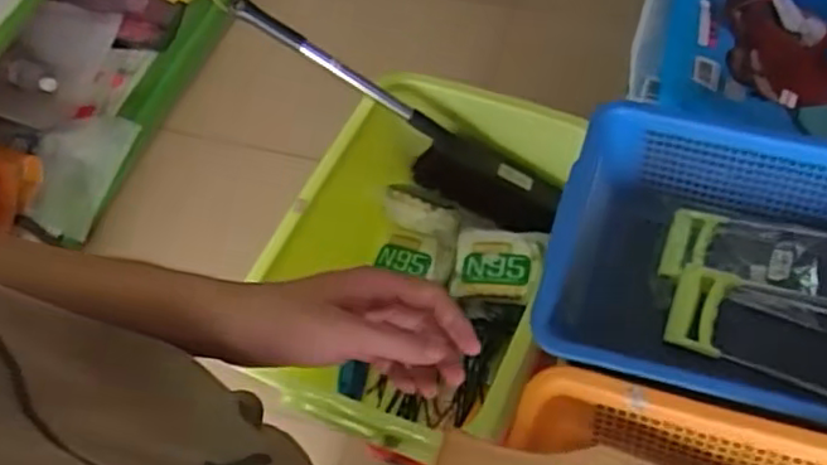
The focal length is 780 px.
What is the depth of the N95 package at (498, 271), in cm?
118.9
